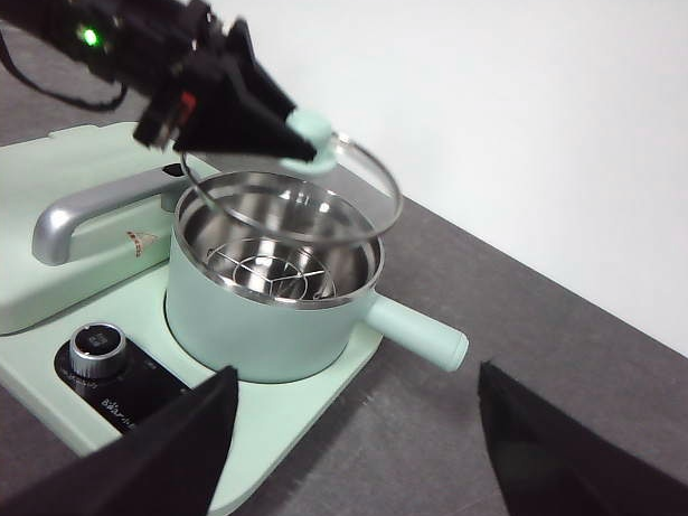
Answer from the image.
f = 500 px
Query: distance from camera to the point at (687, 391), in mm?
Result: I'd say 610 mm.
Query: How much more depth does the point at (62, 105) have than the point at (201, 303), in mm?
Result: The point at (62, 105) is 352 mm farther back.
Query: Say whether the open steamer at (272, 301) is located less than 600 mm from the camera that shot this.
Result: yes
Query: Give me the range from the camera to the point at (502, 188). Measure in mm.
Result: About 719 mm from the camera.
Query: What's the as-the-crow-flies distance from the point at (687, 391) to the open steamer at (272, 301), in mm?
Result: Around 567 mm.
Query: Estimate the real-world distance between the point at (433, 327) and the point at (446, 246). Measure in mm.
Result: Approximately 351 mm.
